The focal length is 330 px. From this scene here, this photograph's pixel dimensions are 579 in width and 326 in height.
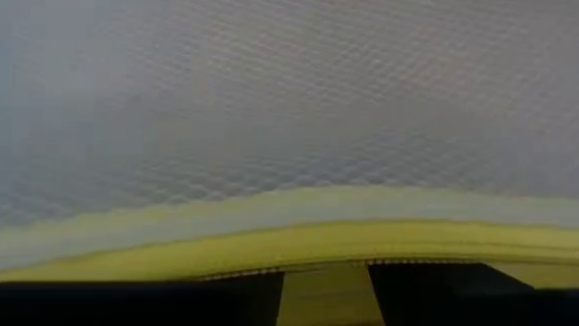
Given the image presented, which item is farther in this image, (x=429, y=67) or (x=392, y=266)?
(x=429, y=67)

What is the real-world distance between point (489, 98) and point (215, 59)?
0.338ft

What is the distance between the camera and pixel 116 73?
0.135 meters

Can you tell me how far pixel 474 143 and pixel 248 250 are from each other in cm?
8.3

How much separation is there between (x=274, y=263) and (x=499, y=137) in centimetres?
8.6

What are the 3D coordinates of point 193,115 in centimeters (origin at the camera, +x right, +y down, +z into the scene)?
(-3.7, -1.8, 12.6)

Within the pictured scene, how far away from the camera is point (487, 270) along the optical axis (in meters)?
0.064

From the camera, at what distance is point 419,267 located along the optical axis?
0.069m

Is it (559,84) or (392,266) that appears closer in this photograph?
(392,266)

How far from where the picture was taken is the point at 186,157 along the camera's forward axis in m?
0.119

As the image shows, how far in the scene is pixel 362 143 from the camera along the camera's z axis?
0.112 m

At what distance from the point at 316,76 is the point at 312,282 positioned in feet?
0.240

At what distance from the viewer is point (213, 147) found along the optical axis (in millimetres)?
120

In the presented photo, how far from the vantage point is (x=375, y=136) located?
0.369ft

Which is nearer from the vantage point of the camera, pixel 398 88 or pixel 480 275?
pixel 480 275

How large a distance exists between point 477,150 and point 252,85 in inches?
3.25

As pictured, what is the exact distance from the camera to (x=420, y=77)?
119 mm

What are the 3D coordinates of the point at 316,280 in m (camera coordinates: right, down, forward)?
(0.008, 0.034, 0.096)

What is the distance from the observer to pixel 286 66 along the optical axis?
128 mm

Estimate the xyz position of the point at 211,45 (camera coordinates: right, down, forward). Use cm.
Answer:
(-3.2, -4.8, 13.5)

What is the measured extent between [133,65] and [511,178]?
0.145m
